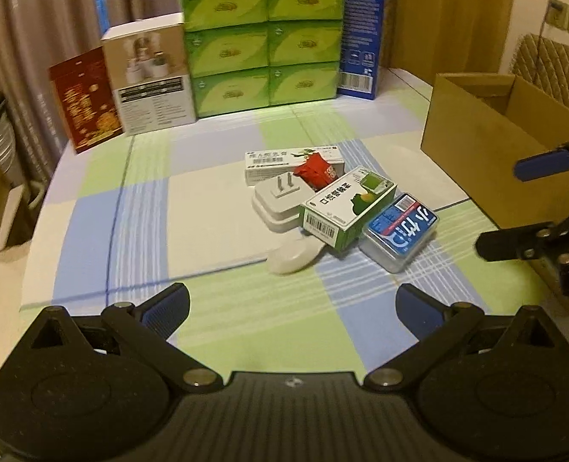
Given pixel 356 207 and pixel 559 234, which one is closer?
pixel 559 234

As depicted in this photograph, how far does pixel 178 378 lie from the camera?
2.46 inches

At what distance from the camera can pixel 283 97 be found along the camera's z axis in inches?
20.80

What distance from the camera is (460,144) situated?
1.175 ft

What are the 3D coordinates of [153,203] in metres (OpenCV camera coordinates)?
(-0.164, -0.032, 0.375)

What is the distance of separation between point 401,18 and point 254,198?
60.4cm

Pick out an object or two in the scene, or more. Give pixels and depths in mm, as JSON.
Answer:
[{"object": "white box", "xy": [151, 75], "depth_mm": 420}, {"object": "red packet", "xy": [316, 170], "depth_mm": 359}, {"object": "blue box", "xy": [362, 24], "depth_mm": 457}, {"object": "blue label", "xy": [402, 231], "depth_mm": 298}, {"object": "open cardboard box", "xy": [500, 143], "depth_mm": 292}, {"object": "long white carton", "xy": [293, 160], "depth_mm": 386}]

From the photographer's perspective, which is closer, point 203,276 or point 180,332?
point 180,332

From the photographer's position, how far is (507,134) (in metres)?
0.276

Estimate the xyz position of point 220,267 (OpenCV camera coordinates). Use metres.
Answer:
(-0.063, 0.036, 0.313)

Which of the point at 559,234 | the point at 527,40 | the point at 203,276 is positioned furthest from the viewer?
the point at 527,40

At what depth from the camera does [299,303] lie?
284 mm

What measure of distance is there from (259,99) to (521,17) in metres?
0.901

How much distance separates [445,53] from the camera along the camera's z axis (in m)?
0.699

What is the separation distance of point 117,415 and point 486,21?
3.579 feet

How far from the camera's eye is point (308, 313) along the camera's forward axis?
27.7 cm

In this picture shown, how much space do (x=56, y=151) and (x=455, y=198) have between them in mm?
1596

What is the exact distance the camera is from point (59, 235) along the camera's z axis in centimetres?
33.5
